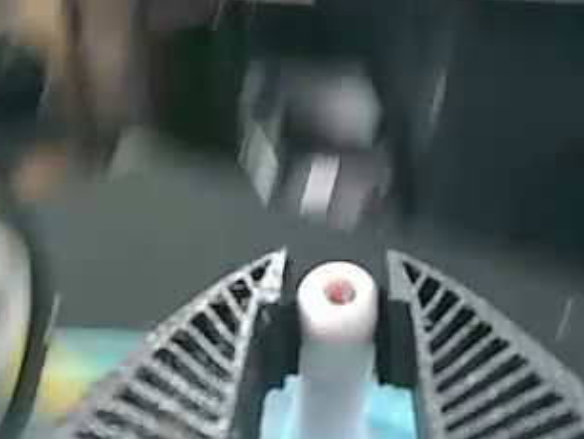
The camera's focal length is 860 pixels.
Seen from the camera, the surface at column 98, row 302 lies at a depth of 18.5 inches.
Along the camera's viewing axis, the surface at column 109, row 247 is 20.4 inches out.
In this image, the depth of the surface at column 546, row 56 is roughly 25.9 inches.
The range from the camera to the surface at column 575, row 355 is 15.4 inches.
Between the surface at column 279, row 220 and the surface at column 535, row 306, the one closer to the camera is the surface at column 535, row 306.
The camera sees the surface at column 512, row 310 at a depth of 16.8 inches.
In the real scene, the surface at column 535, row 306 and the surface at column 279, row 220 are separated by 6.7 inches, point to point.
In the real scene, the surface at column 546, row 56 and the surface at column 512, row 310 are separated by 11.9 inches, point to point.
